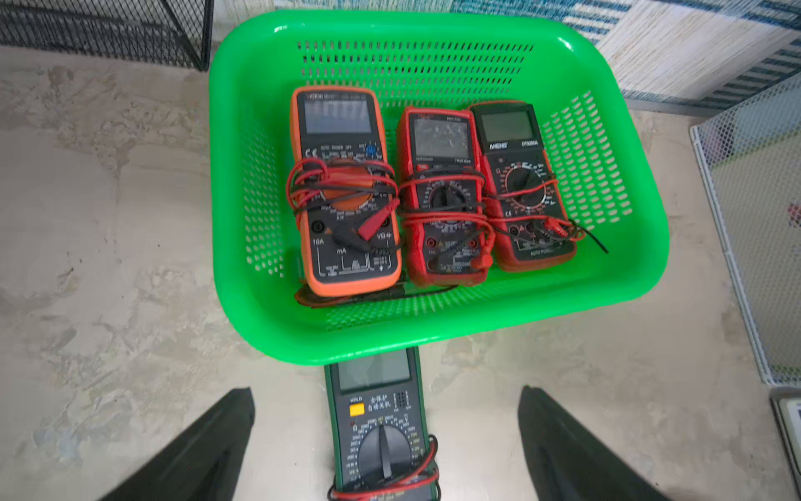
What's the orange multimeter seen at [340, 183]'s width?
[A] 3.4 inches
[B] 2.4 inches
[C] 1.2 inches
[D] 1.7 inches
A
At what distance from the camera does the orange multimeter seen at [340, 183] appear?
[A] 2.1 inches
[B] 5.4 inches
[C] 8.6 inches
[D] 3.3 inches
C
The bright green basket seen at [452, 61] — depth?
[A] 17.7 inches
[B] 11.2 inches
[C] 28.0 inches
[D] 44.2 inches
B
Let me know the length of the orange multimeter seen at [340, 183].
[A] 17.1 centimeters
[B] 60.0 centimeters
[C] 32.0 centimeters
A
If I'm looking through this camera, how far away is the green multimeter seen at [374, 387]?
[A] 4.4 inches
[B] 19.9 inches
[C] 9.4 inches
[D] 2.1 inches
C
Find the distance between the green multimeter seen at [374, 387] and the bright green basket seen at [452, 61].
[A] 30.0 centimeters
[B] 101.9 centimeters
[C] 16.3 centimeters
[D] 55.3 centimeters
A
